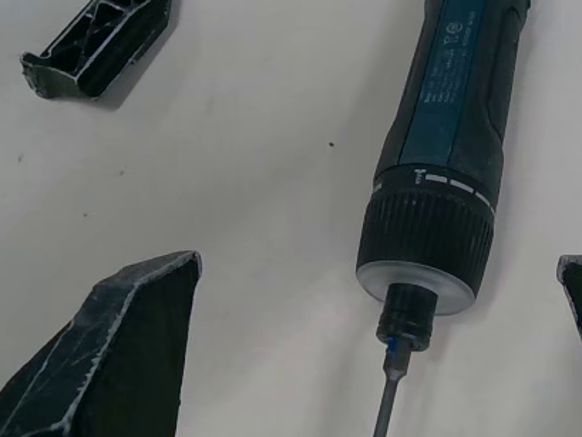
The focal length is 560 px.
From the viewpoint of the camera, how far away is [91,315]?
7.2 cm

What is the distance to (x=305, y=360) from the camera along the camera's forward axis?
0.553 ft

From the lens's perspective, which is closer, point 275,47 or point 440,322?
point 440,322

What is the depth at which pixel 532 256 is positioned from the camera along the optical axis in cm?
17.8

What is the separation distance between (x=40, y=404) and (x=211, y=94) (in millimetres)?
165

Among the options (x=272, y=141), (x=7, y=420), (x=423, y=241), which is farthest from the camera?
(x=272, y=141)

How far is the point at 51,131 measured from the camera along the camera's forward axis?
8.25 inches

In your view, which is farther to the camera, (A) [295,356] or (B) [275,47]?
(B) [275,47]

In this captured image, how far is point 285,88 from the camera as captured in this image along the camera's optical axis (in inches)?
8.36

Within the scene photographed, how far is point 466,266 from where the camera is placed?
150 mm

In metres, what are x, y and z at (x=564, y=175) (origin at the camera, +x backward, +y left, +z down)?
(-0.190, -0.097, -0.015)

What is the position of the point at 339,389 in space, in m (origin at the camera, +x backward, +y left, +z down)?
(-0.164, -0.015, 0.050)

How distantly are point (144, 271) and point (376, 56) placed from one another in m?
0.16

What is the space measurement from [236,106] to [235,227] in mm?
49

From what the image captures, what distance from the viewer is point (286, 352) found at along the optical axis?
170 millimetres

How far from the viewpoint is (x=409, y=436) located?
0.16 metres

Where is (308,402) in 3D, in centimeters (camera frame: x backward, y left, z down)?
(-16.3, -0.5, 5.3)

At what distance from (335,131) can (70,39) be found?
104 mm

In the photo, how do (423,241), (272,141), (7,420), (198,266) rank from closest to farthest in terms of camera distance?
(7,420), (198,266), (423,241), (272,141)

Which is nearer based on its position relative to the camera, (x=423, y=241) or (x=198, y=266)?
(x=198, y=266)

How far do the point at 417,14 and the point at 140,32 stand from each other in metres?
0.11

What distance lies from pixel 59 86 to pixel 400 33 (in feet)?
0.43

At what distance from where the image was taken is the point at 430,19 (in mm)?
200
